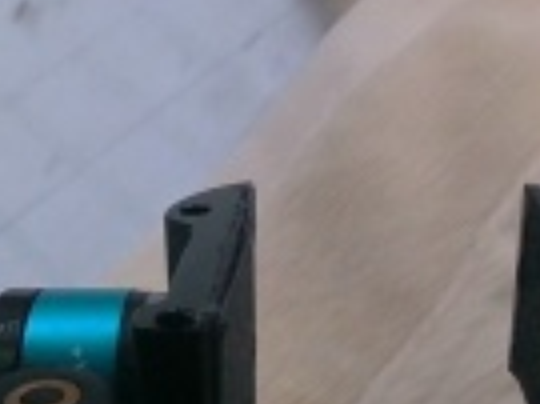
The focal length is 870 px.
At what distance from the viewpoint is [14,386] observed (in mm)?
73

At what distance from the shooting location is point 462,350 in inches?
6.44

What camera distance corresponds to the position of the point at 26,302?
8.5 centimetres

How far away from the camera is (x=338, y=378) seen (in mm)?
158

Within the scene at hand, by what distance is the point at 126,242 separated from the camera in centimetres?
17.0

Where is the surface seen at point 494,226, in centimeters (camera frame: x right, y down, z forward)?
(4.6, 0.5, 17.8)

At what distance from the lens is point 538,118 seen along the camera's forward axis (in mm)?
186

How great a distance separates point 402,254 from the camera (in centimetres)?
17.2

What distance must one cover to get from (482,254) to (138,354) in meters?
0.112

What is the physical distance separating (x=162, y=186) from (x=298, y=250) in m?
0.031

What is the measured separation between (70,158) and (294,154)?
4.6cm

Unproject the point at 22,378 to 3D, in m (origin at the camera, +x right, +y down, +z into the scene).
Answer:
(-0.021, 0.015, 0.074)

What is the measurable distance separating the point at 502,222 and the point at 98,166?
8.4cm

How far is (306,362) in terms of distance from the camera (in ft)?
0.524

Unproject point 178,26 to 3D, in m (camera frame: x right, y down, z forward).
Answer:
(-0.021, -0.040, 0.202)

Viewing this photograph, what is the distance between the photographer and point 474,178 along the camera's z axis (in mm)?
179

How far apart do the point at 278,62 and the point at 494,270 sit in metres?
0.067
